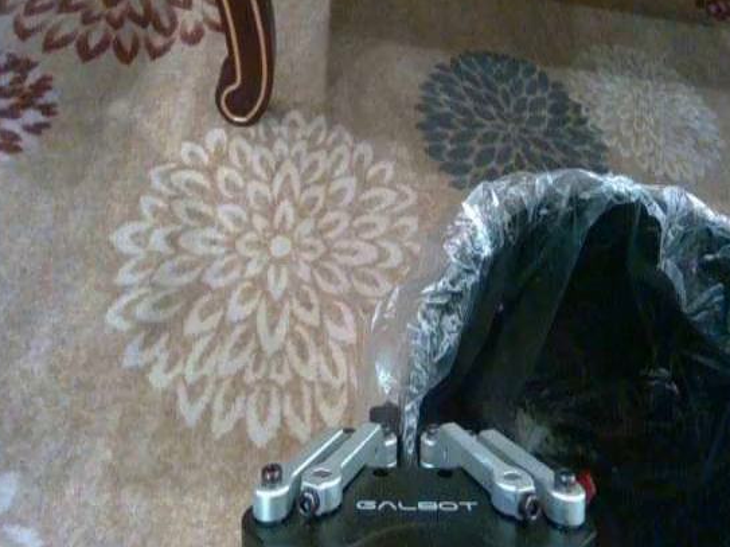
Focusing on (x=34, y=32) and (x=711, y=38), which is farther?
(x=711, y=38)

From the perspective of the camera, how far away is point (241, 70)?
25.99 inches

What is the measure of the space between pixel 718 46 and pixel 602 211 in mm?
1185

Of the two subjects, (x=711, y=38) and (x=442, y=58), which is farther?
(x=711, y=38)

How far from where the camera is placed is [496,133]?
0.791 metres

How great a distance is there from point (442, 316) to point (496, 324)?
5.7cm

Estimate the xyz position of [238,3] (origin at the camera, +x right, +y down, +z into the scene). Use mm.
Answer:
(-171, -276, 595)

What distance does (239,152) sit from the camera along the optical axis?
696 millimetres

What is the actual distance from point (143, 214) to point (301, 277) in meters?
0.235

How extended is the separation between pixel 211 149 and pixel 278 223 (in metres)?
0.153

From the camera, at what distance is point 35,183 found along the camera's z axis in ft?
2.049

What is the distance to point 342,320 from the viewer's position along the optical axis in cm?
58.5

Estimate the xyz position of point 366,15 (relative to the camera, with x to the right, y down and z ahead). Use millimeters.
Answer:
(3, -403, 902)

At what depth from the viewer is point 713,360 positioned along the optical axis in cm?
21.5

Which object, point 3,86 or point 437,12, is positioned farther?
point 437,12

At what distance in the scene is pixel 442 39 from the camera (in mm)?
898

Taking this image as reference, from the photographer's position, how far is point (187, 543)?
45.2 centimetres
